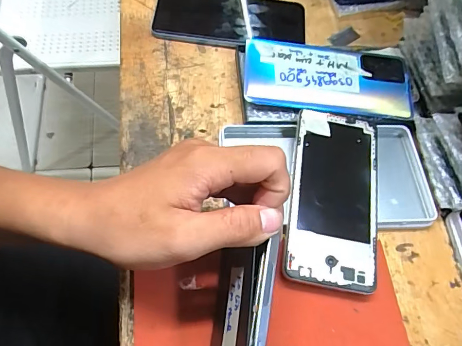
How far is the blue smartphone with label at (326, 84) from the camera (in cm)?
36.5
